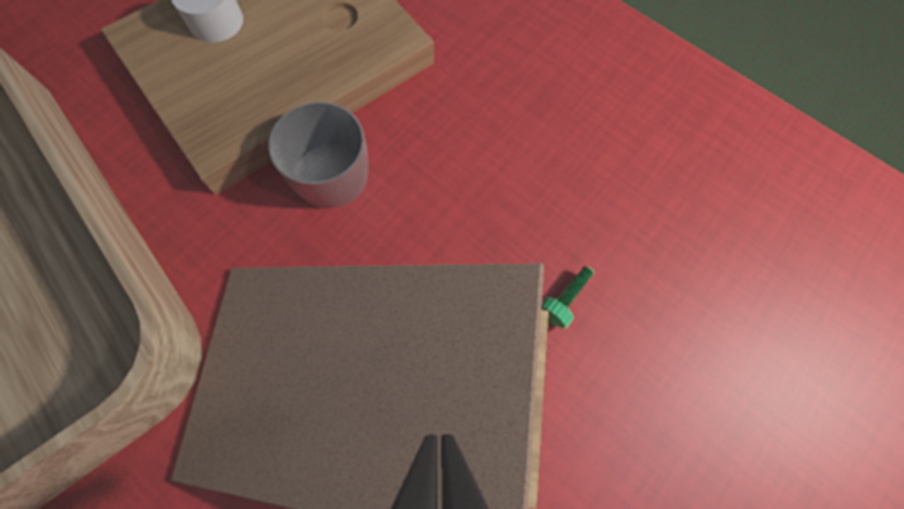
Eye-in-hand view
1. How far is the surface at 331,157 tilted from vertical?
90°
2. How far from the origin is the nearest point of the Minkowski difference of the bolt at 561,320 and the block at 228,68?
18 centimetres
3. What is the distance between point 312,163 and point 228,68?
8 centimetres
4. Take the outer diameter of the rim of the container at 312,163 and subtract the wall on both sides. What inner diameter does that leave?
5 centimetres
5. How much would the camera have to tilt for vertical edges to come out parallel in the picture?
70°
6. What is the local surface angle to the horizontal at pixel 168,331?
90°
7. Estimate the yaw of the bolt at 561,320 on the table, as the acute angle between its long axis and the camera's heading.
36°
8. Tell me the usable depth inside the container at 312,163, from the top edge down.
4 centimetres
